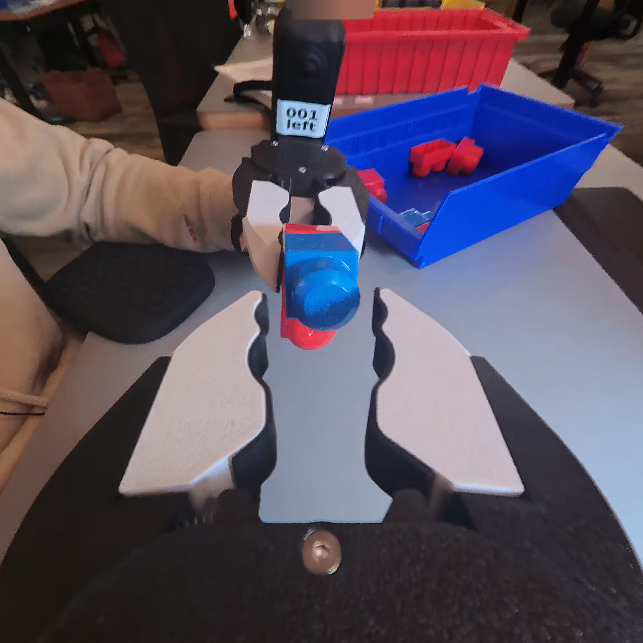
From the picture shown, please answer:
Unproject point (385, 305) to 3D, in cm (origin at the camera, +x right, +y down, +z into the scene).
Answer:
(2.2, -0.6, 11.5)

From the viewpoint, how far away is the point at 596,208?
464 mm

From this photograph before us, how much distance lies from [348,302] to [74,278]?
1.178ft

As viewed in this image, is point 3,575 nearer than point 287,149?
Yes

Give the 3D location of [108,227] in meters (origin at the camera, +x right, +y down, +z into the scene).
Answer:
(-0.243, -0.108, 0.385)

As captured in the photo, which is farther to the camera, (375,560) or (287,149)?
(287,149)

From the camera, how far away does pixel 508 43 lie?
64.1cm

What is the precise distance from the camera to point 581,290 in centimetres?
36.4

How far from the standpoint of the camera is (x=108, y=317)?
32.7cm

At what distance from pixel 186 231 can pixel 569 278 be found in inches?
16.93

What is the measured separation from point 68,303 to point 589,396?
49.1 cm

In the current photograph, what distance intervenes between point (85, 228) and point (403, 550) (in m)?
0.470

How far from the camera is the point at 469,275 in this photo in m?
0.381

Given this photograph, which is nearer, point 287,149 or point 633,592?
point 633,592

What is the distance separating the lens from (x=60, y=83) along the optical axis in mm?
2638

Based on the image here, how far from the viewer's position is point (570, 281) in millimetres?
372

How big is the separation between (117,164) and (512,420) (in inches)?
17.67

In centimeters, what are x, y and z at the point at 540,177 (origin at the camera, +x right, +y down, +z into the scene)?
(24.3, -16.0, 36.9)

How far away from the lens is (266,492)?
24.1cm

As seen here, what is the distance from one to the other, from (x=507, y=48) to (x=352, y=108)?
0.326 m

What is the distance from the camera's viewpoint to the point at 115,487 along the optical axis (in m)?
0.063
